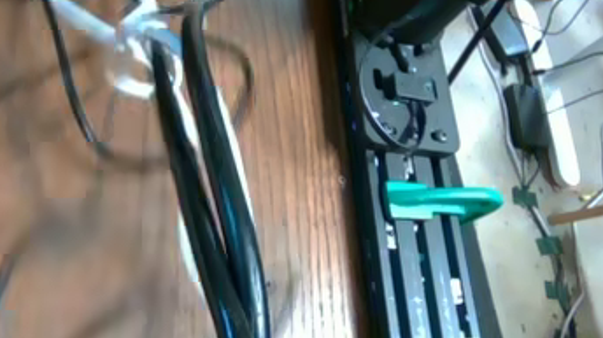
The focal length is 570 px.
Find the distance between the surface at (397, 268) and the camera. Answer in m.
0.328 meters.
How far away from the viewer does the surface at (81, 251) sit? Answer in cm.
27.4 centimeters.
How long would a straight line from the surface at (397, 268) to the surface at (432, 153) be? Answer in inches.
3.1 inches.
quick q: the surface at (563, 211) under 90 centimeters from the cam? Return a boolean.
False
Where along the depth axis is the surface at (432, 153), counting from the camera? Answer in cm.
36.1 centimeters.
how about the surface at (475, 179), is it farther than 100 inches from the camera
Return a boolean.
False
